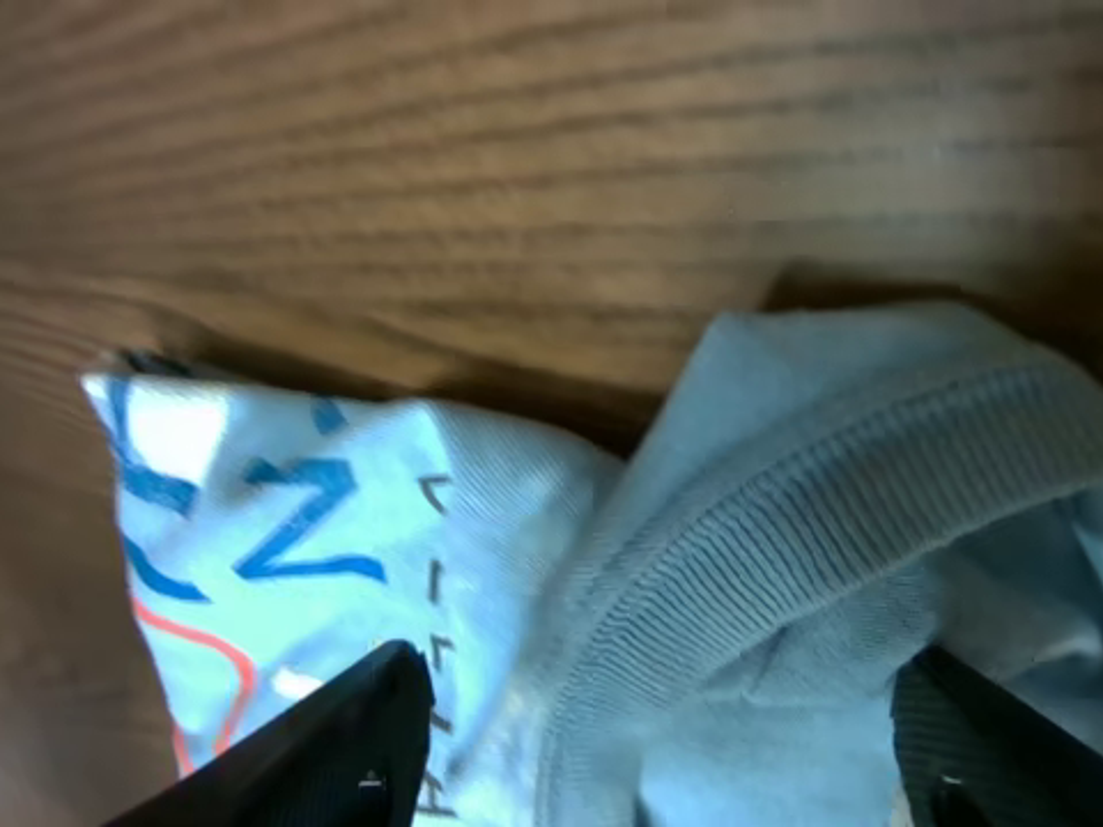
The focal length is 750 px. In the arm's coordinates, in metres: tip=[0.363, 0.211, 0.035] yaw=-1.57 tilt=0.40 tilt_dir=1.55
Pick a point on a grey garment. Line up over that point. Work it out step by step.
Grey garment: at (892, 492)
Spot straight below the gripper: (658, 684)
Offset right in the image ≈ 0.024 m
Offset up in the image ≈ 0.028 m
Image right, in the arm's axes = (cos(yaw), sin(yaw)) = (cos(-1.57), sin(-1.57)) = (0.001, -1.000)
Image up, in the arm's axes = (-sin(yaw), cos(yaw)) = (1.000, 0.001)
Move = offset right × image right + offset up × image up = 0.024 × (0.001, -1.000) + 0.028 × (1.000, 0.001) = (0.028, -0.024) m
Target = tip + move = (0.363, 0.211) + (0.028, -0.024) = (0.391, 0.187) m
Distance to move = √(0.028² + (-0.024)²) = 0.037 m
Lined up before moving (within 0.02 m)? 0.037 ≥ 0.02, so no
